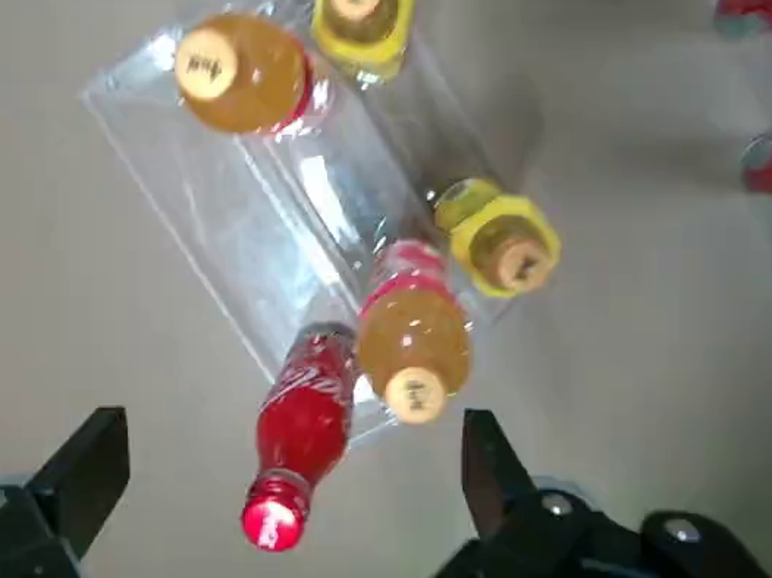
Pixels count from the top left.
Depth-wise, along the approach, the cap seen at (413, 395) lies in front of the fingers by 10.6 cm.
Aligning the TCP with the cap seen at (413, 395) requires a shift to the right.
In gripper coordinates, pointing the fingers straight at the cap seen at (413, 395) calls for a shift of 4.5 cm to the right and 3.8 cm down.
